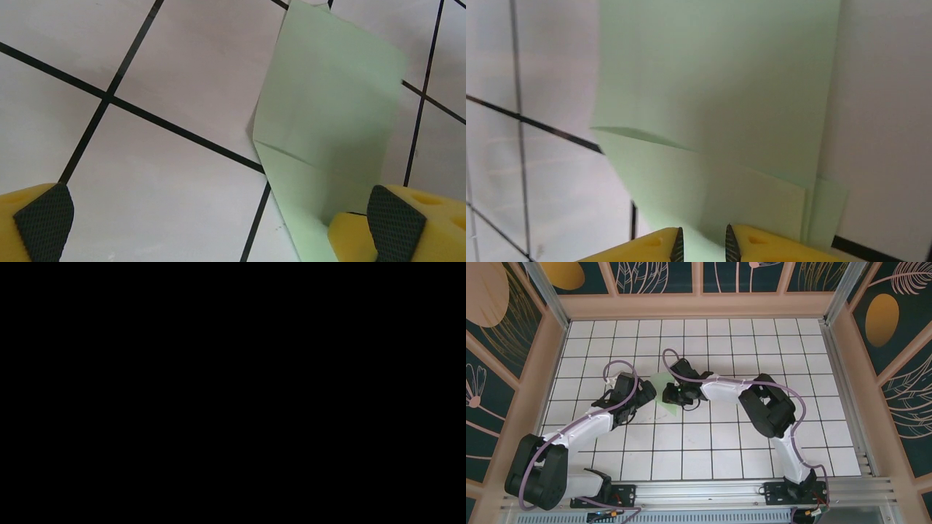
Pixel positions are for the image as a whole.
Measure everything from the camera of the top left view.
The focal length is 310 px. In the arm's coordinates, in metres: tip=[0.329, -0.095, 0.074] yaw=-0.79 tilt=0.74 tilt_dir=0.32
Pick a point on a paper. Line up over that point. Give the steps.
Paper: pixel (334, 107)
Going straight down, the gripper lands at: (168, 177)
Error right in the image ≈ 0.107 m
Error up in the image ≈ 0.040 m
Image right, in the arm's axes = (cos(yaw), sin(yaw)) = (cos(-0.79), sin(-0.79)) = (0.704, -0.710)
Image up, in the arm's axes = (-sin(yaw), cos(yaw)) = (0.710, 0.704)
Move = error right × image right + error up × image up = 0.107 × (0.704, -0.710) + 0.040 × (0.710, 0.704) = (0.104, -0.048) m
Target = tip + move = (0.329, -0.095) + (0.104, -0.048) = (0.433, -0.143) m
Length of the move = √(0.104² + (-0.048)²) = 0.115 m
Already lined up (within 0.02 m)? 0.115 ≥ 0.02, so no
